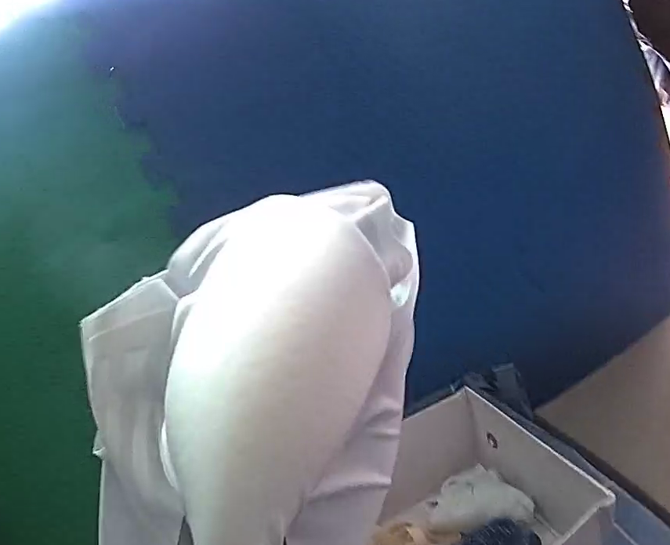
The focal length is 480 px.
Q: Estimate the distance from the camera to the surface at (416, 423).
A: 470 mm or so.
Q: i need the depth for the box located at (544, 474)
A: I'd estimate 376 mm.
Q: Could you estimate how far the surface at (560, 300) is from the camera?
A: 756 mm or so.
